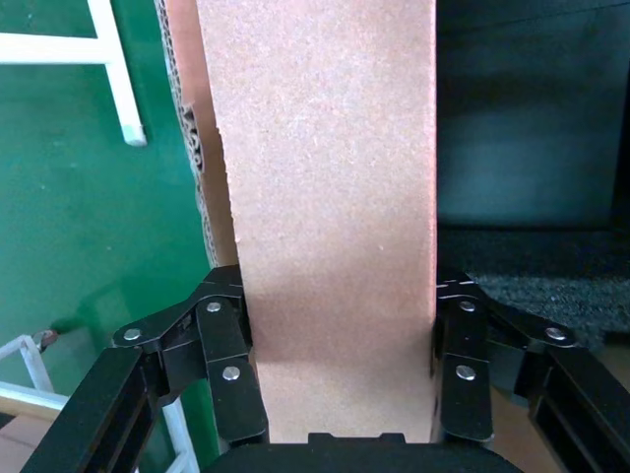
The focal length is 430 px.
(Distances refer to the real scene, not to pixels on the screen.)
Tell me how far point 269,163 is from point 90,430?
7.4 cm

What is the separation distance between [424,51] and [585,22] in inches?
11.48

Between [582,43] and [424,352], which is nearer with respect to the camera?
[424,352]

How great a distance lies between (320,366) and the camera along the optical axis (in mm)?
134

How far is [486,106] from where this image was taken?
36.0cm

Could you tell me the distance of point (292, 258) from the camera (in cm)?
12.3

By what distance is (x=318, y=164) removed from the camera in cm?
11.4

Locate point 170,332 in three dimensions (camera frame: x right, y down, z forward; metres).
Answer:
(-0.040, 0.027, 0.118)

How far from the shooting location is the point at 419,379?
132mm

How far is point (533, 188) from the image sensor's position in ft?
1.226

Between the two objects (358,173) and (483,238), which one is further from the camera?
(483,238)

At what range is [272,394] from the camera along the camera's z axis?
0.139 metres

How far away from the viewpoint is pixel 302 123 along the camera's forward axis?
0.111 m

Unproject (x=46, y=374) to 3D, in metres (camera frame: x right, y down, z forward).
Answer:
(-1.210, 0.624, 1.862)

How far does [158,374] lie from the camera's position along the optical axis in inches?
4.51

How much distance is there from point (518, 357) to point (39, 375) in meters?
2.233

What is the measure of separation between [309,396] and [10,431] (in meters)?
1.554

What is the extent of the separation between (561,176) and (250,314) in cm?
33.0

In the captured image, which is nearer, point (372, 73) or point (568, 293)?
point (372, 73)

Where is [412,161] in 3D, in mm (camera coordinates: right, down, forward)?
(25, -19, 111)

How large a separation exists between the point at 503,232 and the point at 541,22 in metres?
0.167
